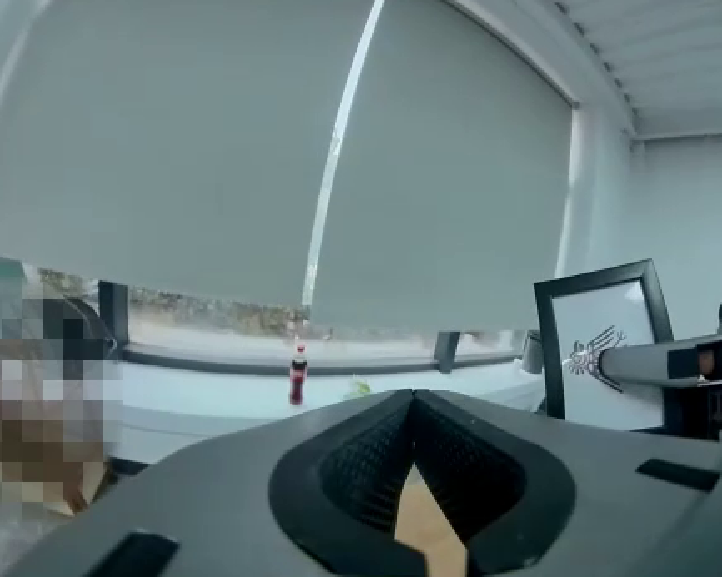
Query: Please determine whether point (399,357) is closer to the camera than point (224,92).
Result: No.
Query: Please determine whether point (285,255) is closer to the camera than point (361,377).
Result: Yes.
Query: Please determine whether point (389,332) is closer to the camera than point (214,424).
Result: No.
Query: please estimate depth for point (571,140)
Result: 1.40 m.
